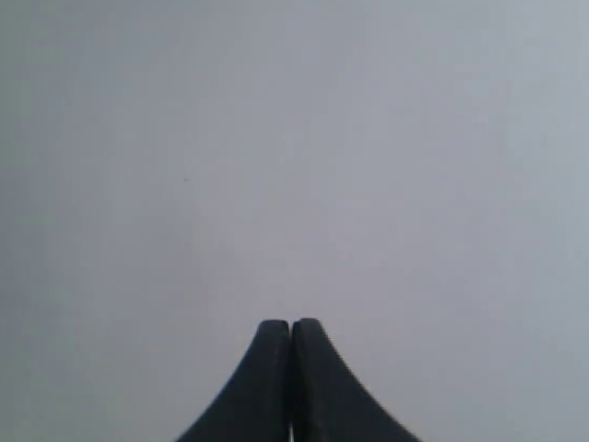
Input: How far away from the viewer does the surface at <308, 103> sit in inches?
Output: ~21.8 inches.
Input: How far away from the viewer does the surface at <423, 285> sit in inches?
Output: ~22.9 inches.
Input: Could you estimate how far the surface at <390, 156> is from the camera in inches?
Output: ~22.0 inches.
